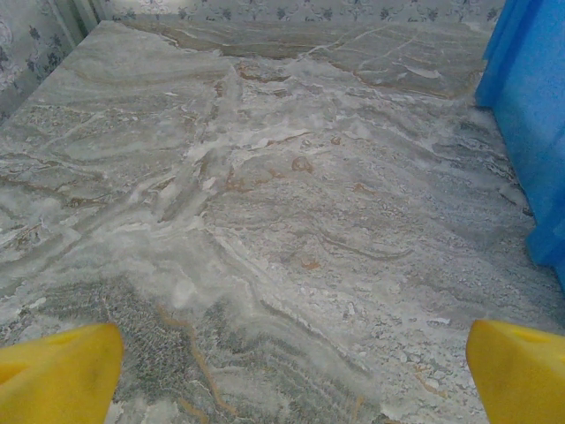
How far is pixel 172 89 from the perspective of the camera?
0.29 metres

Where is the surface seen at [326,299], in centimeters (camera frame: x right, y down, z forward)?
(1.9, 4.2, 16.9)

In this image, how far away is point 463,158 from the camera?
0.23 meters

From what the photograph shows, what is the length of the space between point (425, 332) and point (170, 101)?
24.7cm

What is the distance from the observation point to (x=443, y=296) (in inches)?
6.63

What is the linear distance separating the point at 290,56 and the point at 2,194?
0.25m

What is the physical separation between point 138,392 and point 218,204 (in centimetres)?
10.6

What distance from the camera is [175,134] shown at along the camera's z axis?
0.25m

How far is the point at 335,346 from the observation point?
0.509ft

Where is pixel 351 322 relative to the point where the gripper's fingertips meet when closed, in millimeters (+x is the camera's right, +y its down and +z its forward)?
(29, 17, 69)

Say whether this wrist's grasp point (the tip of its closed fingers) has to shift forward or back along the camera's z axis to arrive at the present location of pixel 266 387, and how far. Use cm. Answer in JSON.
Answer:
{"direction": "forward", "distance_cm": 5.2}

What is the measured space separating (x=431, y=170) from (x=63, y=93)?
30.2cm

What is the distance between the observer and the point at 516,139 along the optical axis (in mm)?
217

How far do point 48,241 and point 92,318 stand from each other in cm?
6.1

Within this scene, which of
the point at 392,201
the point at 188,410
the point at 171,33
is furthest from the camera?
the point at 171,33

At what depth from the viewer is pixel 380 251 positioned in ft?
0.61

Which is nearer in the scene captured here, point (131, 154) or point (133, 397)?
point (133, 397)

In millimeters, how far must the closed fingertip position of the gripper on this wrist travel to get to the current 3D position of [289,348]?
67

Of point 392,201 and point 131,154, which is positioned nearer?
point 392,201

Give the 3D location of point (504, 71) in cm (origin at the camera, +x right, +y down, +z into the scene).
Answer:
(14.8, -9.6, 23.3)

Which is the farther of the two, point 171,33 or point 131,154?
point 171,33

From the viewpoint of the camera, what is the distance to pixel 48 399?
68 millimetres

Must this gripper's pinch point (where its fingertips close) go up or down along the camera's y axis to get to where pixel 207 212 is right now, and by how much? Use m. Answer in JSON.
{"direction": "up", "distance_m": 0.035}

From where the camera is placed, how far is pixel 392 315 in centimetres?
16.3

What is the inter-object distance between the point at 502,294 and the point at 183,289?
6.23 inches

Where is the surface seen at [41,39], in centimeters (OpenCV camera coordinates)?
(-25.6, -18.1, 35.8)

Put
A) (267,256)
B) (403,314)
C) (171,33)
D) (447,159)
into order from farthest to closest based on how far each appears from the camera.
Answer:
(171,33)
(447,159)
(267,256)
(403,314)
